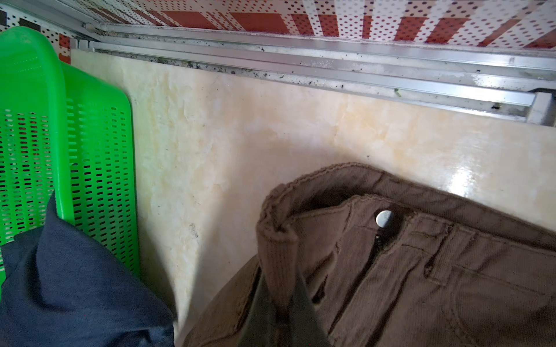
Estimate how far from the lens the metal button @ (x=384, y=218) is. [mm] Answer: 175
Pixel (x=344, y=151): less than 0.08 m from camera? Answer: no
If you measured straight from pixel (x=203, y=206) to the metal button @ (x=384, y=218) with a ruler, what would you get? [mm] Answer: 215
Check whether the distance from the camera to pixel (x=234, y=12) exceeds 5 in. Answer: yes
